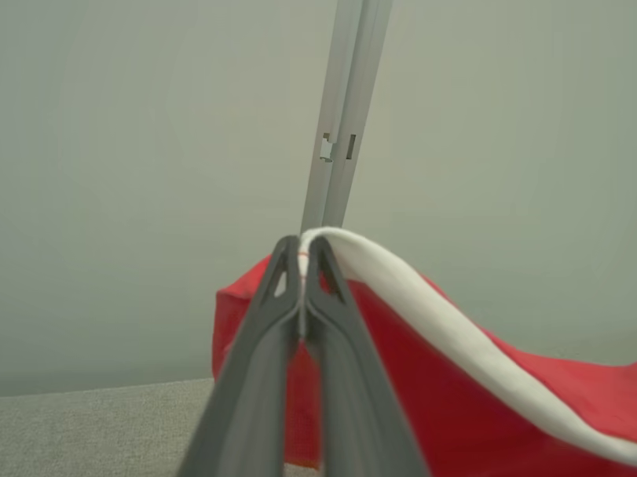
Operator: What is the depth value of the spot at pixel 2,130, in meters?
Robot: It's about 0.37 meters away.
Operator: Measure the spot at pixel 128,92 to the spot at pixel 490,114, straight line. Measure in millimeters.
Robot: Around 478 millimeters.
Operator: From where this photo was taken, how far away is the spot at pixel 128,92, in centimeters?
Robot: Maybe 39 centimeters.
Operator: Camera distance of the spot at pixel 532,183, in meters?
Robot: Close to 0.63 meters.
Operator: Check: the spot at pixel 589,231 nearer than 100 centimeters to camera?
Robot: Yes
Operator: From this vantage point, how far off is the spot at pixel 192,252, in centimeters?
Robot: The camera is 50 centimeters from the spot at pixel 192,252.
